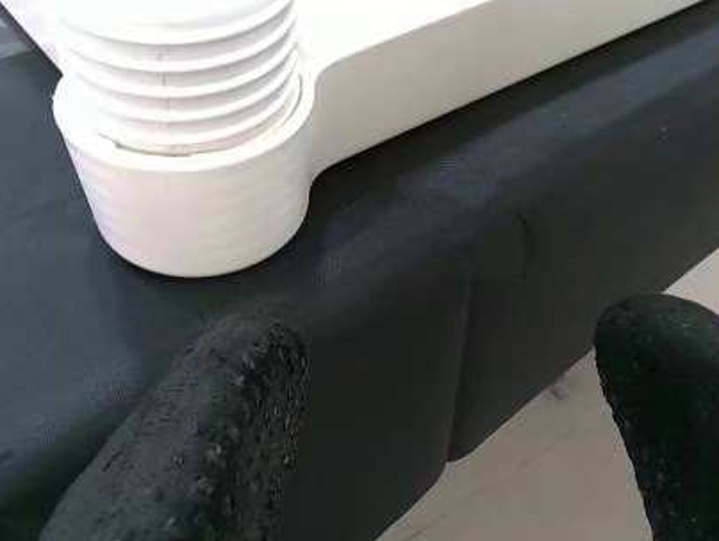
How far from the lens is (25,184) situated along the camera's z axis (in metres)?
0.20

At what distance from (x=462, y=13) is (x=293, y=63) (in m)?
0.06

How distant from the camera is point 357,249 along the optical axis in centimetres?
18.4

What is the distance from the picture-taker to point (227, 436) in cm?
7.1

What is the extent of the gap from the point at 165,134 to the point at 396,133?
3.16 inches

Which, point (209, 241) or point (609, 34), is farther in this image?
point (609, 34)

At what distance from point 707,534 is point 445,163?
149 millimetres

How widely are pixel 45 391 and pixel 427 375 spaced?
102 millimetres

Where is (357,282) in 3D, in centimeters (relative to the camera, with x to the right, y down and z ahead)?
(0.0, 0.3, 17.7)

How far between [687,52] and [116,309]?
8.66 inches

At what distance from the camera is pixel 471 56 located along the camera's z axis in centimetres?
20.6

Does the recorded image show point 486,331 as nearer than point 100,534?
No

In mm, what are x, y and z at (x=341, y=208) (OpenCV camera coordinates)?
(-4, -17, 194)

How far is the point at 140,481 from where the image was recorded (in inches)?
2.50

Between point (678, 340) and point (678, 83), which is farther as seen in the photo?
point (678, 83)

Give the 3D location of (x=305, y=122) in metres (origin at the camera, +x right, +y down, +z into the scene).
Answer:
(-0.011, -0.033, 0.160)

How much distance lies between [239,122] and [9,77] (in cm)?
12.4

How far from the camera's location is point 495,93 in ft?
0.77

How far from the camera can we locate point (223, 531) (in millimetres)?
66

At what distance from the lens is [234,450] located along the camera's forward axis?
71mm

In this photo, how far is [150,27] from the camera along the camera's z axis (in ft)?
0.42

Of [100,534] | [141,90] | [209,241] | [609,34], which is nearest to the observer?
[100,534]

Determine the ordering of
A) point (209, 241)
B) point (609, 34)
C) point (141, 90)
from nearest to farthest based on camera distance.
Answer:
point (141, 90) → point (209, 241) → point (609, 34)
